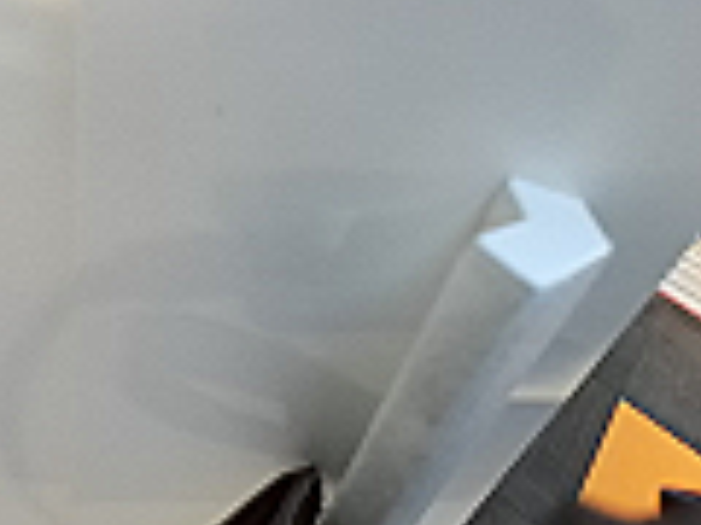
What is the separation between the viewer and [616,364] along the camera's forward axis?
6.319 ft

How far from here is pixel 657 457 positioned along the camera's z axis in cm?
159.7

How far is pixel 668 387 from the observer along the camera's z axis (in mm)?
1903

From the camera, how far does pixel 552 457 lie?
1.494 m

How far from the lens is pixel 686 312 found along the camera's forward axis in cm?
242.4

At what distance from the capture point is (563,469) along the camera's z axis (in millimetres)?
1469

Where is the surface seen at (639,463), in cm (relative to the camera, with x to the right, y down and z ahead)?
(90.9, 63.4, 156.0)

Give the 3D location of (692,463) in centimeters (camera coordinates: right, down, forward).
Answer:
(112.4, 66.4, 161.8)

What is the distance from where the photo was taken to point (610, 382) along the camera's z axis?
1838 millimetres

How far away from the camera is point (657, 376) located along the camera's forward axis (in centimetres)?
193.4

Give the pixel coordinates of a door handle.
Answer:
(493,370)

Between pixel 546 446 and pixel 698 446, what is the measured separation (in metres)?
0.645

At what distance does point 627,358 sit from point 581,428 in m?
0.533
